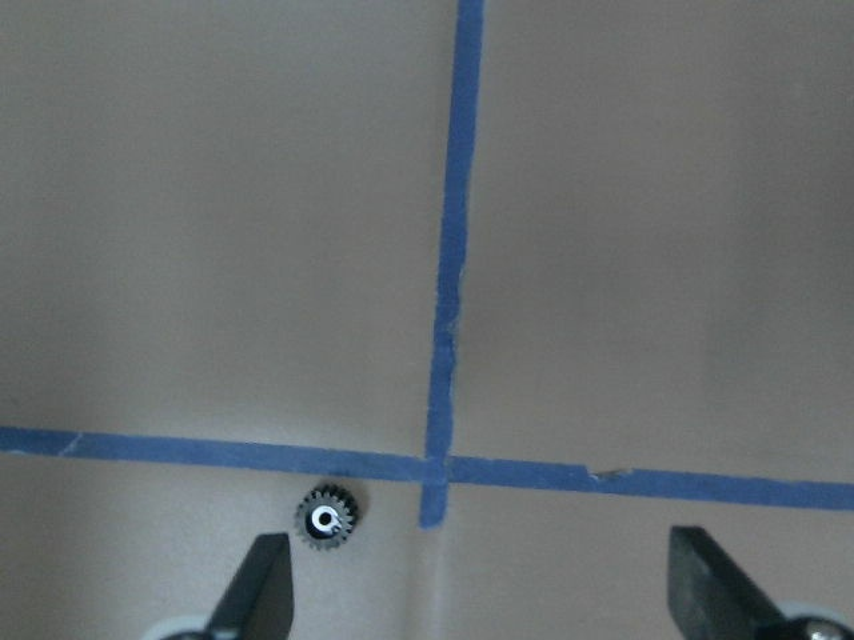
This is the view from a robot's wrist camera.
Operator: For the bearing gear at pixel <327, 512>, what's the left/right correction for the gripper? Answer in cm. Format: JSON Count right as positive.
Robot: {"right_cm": -5.0}
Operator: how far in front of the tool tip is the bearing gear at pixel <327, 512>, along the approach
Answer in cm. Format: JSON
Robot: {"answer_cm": 6.7}
